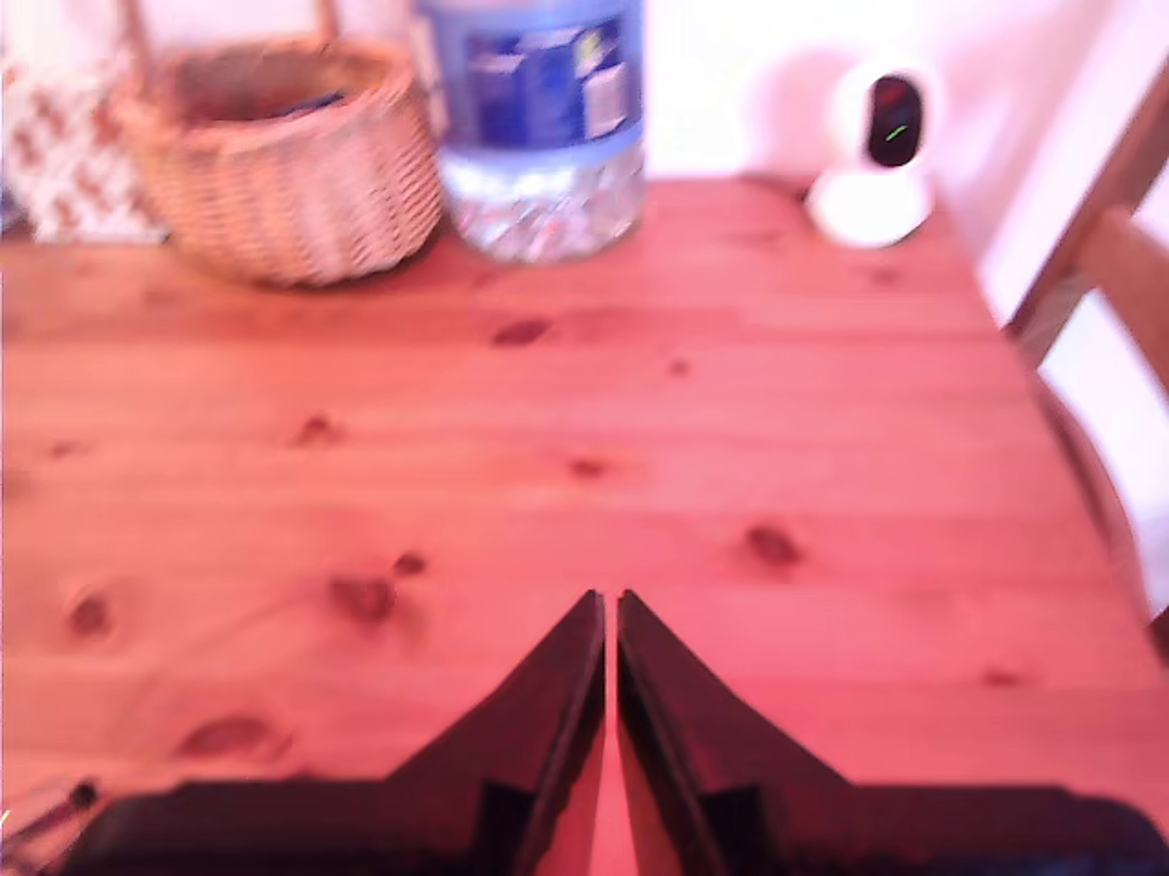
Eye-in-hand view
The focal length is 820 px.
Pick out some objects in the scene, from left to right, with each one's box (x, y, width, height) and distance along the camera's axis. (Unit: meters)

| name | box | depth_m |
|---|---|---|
| white floral box | [4, 62, 162, 181] | 0.612 |
| wicker basket | [115, 0, 327, 285] | 0.520 |
| large plastic water bottle | [418, 0, 227, 263] | 0.541 |
| white security camera | [807, 55, 137, 193] | 0.539 |
| wooden chair | [1006, 60, 163, 604] | 0.583 |

